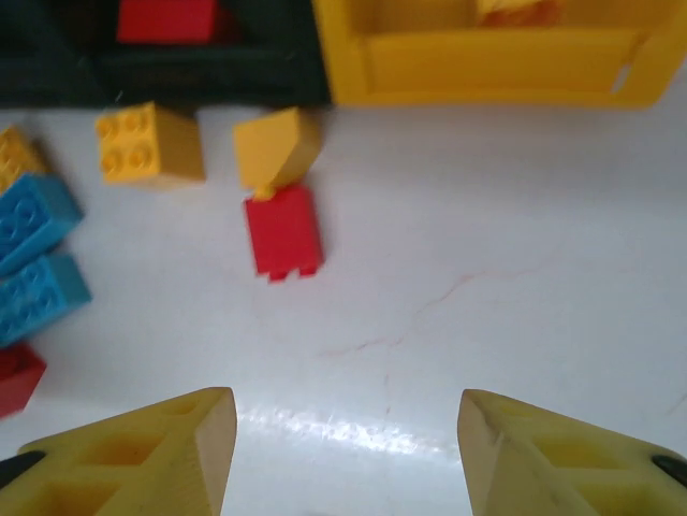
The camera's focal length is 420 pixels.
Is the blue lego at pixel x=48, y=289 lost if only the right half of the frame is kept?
yes
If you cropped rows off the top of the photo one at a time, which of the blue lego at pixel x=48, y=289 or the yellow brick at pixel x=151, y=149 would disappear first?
the yellow brick
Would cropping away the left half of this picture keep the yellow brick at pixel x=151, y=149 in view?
no
